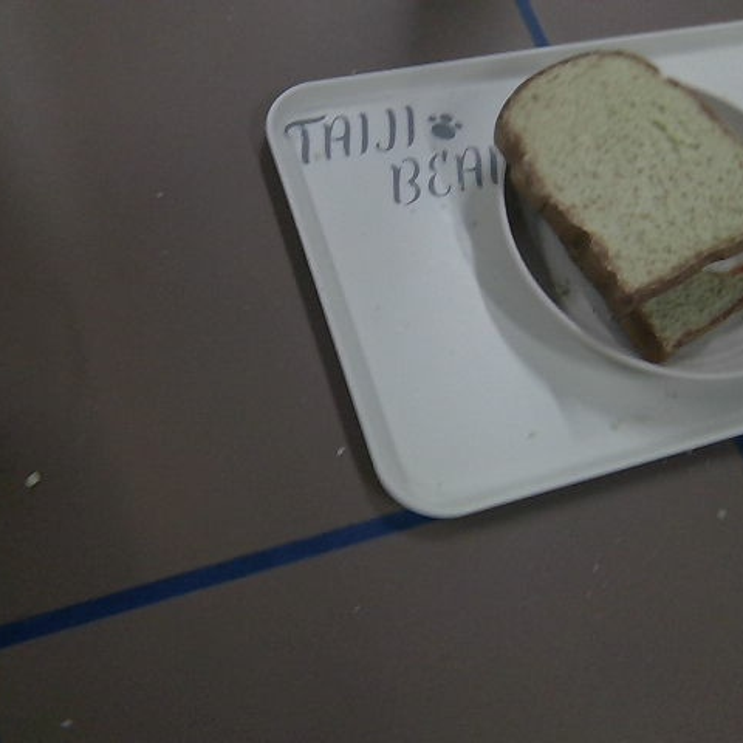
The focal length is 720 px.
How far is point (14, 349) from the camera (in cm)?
35.7
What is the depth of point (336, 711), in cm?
32.2
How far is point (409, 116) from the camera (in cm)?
42.9
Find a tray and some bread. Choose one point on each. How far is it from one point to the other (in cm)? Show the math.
Tray: at (486, 409), depth ≈ 37.4 cm
Bread: at (647, 189), depth ≈ 37.6 cm
Offset across the image ≈ 14.2 cm
Depth offset = 37.6 - 37.4 = 0.2 cm
Distance = √(offset across the image² + depth offset²) = √(14.2² + 0.2²) = 14.2 cm
